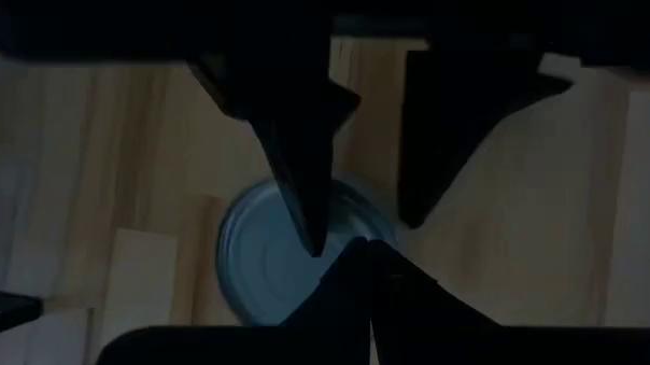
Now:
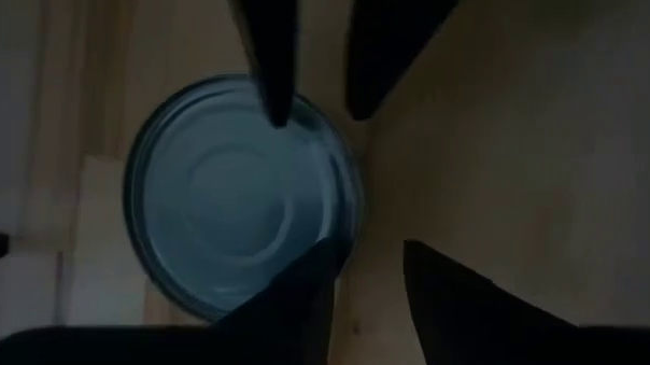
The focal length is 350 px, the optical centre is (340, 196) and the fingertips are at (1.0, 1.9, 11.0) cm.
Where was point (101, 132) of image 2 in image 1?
[132, 211]
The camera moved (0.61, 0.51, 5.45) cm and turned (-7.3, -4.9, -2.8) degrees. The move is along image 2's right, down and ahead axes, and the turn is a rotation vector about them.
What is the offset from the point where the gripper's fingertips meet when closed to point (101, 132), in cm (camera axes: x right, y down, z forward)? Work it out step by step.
In image 1: (132, 211)
Lens distortion: small
With the camera's turn undone = (132, 211) rotated by (7.3, 4.9, 2.8) degrees = (170, 158)
Disparity in x = 170 - 101 = 69 px
Pixels from centre = 170 - 340 = -170 px
Depth = (focal length * move right - pixels from centre * move ahead) / disparity = (350 * 0.61 - (-170) * 5.45) / 69 = (213.5 - (-926.5)) / 69 = 1140 / 69 = 16.5 cm
Right of the camera = (x - centre x) * depth / focal length = (101 - 340) * 16.5 / 350 = -11.3 cm
Down from the camera = (y - centre y) * depth / focal length = (132 - 196) * 16.5 / 350 = -3.0 cm
From the fingertips = (right, down, depth) - fingertips = (-11.3, -3.0, 16.5) - (1.0, 1.9, 11.0) = (-12.3, -4.9, 5.5) cm
Between the fingers? no
